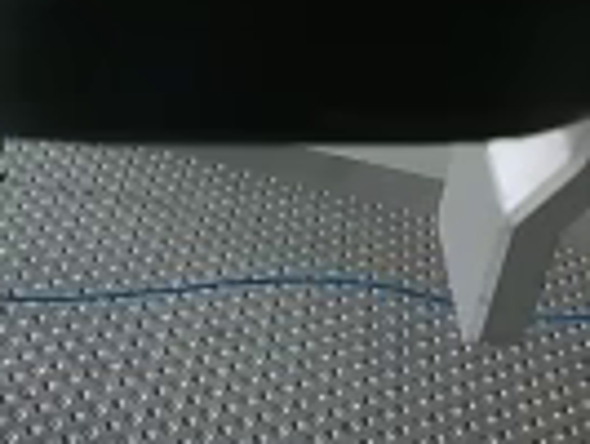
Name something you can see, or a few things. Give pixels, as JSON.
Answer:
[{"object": "thin blue cable", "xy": [237, 286]}]

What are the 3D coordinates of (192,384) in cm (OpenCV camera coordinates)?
(-5.8, 9.3, 76.8)

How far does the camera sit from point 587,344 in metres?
0.912

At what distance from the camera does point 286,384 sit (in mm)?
791

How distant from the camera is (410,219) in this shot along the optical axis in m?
0.999

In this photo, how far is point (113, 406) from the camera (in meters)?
0.732

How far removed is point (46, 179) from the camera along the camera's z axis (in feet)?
3.033

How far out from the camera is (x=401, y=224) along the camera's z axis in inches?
39.00

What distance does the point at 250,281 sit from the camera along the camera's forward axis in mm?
849

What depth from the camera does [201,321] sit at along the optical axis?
823 millimetres
